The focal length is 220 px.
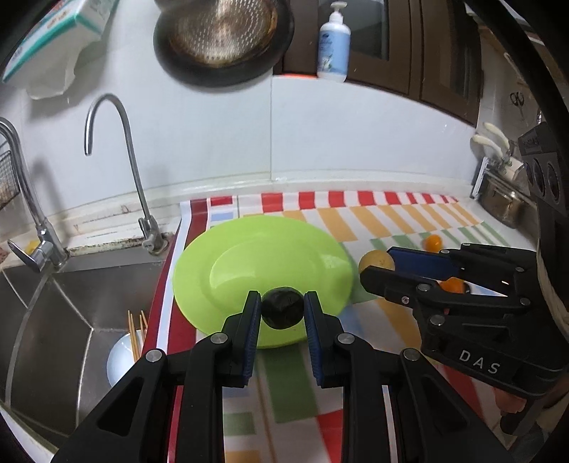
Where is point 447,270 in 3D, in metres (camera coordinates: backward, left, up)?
(-0.122, -0.117, -0.021)

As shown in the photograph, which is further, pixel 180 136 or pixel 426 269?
pixel 180 136

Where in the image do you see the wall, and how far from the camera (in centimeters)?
[201, 124], 31.9 centimeters

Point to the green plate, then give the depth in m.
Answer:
(249, 264), 0.283 m

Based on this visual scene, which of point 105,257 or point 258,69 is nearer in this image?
point 258,69

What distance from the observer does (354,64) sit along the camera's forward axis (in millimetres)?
348

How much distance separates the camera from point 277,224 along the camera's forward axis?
340 mm

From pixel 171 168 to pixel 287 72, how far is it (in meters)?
0.297

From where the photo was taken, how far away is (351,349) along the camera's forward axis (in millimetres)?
69

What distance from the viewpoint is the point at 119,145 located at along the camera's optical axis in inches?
11.49

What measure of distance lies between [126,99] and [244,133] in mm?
236

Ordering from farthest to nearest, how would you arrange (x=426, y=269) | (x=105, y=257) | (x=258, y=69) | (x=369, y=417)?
(x=105, y=257) > (x=258, y=69) > (x=426, y=269) > (x=369, y=417)

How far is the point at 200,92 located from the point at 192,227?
0.237 metres

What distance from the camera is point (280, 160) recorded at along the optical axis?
39.5 cm

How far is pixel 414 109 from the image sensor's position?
366 millimetres

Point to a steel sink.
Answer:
(46, 321)

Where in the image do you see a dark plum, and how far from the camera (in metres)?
(283, 312), 0.119 metres

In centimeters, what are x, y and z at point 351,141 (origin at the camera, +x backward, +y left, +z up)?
(-39.7, -14.3, 20.6)

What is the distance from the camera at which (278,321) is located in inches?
4.72

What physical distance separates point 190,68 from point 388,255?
1.176 feet

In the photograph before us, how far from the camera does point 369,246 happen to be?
0.326 meters
